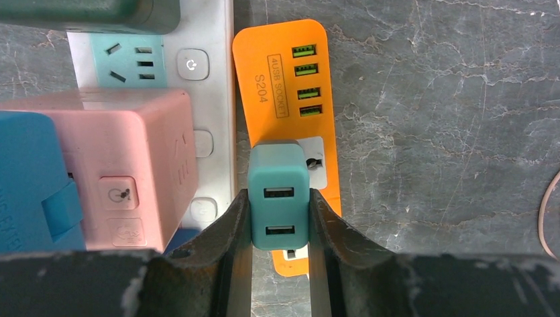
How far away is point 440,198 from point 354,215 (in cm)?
6.7

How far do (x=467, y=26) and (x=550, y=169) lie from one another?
133 mm

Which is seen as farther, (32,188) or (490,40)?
(490,40)

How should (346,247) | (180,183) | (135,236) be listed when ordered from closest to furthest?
(346,247) → (135,236) → (180,183)

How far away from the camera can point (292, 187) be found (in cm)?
12.3

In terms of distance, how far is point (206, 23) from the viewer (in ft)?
0.456

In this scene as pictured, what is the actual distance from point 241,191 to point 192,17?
8.6cm

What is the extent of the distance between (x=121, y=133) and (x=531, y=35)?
0.778 ft

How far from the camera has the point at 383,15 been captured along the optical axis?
0.557ft

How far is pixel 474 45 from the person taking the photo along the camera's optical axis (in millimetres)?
179

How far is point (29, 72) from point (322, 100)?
0.169m

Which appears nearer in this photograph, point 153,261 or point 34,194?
point 153,261

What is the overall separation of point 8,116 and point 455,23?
21.5 centimetres

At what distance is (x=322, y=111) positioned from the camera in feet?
0.514

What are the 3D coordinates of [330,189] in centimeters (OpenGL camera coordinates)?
(3.0, -1.9, -17.4)

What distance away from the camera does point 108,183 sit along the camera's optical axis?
100 mm

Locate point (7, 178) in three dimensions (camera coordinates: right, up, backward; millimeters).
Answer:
(-69, -5, -74)

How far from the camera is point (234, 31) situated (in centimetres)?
16.7

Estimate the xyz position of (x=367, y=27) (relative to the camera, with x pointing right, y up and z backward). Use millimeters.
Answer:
(52, 78, -172)

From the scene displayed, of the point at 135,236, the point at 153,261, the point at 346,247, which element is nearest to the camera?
the point at 153,261

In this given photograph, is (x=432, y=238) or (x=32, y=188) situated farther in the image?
(x=432, y=238)

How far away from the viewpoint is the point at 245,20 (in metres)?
0.167

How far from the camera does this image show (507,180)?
0.215 metres
